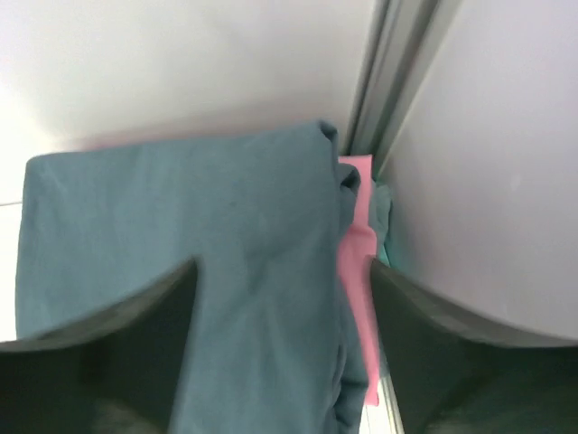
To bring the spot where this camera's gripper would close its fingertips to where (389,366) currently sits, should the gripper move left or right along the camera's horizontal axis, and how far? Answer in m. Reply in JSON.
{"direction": "right", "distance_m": 0.036}

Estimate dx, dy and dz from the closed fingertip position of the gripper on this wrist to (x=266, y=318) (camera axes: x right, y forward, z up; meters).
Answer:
(-0.010, 0.053, -0.037)

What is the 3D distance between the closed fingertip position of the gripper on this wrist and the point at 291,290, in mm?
56

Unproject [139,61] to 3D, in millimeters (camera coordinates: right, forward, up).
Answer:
(-85, 201, 90)

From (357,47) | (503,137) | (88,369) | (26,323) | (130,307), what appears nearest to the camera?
(88,369)

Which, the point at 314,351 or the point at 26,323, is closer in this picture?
the point at 314,351

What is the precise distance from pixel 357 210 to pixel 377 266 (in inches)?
3.18

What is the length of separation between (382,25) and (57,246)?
25.3cm

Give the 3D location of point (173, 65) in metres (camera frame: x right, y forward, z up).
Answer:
(-0.067, 0.207, 0.090)

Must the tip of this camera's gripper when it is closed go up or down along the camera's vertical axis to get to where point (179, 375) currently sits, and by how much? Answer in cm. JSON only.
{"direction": "down", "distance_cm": 3.3}

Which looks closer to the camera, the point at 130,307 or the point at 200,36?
the point at 130,307

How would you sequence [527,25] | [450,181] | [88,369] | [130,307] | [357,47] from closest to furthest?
[88,369] < [130,307] < [527,25] < [450,181] < [357,47]

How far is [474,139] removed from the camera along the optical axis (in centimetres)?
15.5

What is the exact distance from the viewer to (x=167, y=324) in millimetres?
107

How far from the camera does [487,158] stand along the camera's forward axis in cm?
14.9

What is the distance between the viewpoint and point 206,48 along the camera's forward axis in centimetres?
19.7

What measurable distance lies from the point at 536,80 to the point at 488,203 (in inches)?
2.24

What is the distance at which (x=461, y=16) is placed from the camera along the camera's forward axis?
14.6cm

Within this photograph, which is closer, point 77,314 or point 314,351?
point 314,351

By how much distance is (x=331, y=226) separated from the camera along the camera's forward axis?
20.2cm

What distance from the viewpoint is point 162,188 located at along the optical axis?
0.241 metres

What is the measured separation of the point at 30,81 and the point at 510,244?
10.55 inches

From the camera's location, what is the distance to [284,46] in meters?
0.202

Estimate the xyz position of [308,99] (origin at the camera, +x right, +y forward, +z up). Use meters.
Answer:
(0.015, 0.253, 0.085)

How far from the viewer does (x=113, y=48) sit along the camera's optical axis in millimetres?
190

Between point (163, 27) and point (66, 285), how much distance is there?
7.03 inches

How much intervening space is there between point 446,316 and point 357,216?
128 millimetres
